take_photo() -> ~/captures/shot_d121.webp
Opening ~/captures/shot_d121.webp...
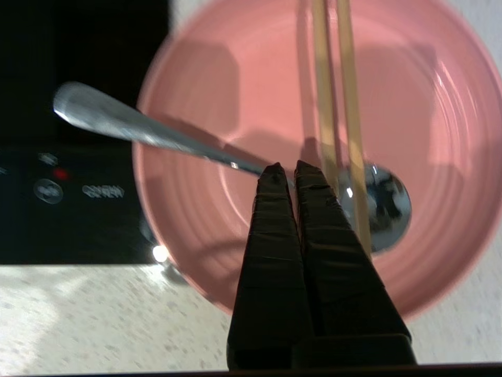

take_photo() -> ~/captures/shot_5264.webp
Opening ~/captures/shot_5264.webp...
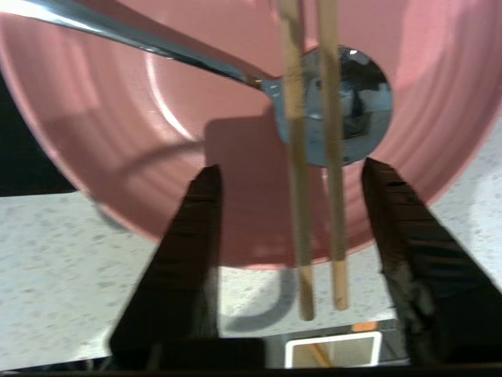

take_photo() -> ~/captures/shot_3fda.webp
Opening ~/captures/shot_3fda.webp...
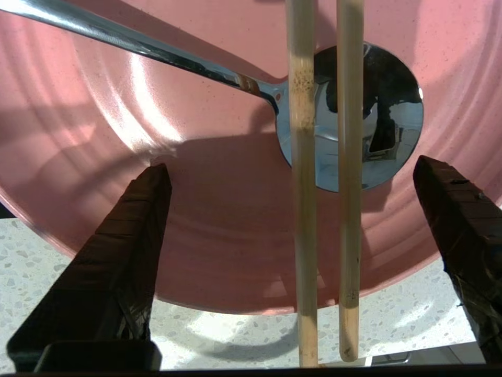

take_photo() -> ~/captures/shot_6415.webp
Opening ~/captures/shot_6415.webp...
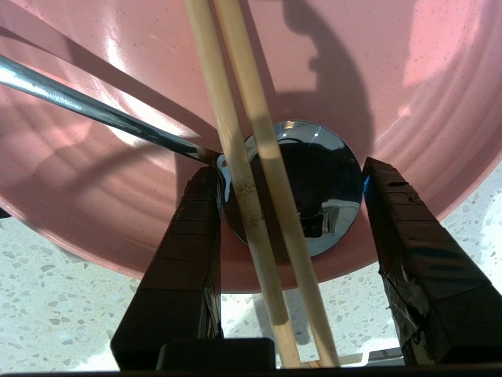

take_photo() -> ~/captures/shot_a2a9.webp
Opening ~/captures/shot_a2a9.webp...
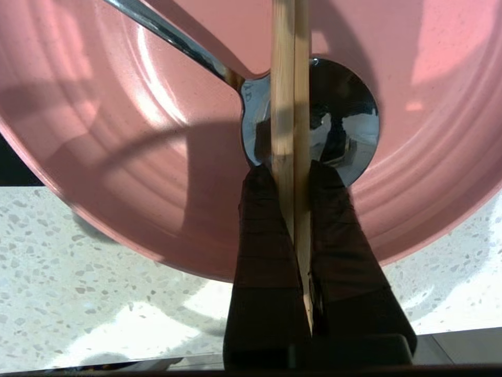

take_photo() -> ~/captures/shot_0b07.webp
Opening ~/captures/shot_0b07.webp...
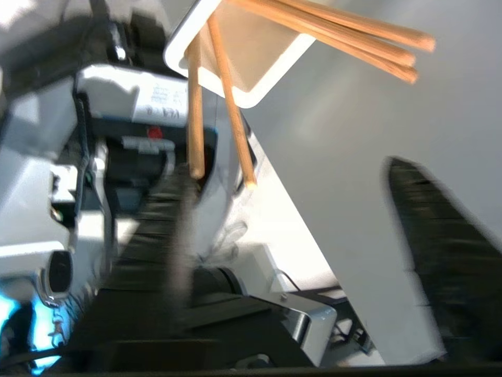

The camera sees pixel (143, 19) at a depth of 64.2 centimetres.
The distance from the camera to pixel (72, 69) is 53.7 centimetres.
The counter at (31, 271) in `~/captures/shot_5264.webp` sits 17.1 centimetres from the camera.
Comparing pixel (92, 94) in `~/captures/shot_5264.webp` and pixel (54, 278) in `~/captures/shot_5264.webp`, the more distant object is pixel (54, 278) in `~/captures/shot_5264.webp`.
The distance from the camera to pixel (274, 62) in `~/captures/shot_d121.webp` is 19.8 centimetres.
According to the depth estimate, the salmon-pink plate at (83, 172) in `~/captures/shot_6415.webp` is 12.2 centimetres from the camera.
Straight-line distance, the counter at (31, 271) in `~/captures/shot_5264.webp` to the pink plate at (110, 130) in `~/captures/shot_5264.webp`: 8.6 centimetres.
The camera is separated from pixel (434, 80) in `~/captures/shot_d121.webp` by 19.2 centimetres.
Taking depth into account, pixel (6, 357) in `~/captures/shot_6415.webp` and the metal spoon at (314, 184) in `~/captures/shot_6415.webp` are 15.5 centimetres apart.
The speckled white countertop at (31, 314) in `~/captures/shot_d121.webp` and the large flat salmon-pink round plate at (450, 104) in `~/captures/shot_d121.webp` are 27.9 centimetres apart.
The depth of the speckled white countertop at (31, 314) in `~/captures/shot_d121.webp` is 21.0 centimetres.
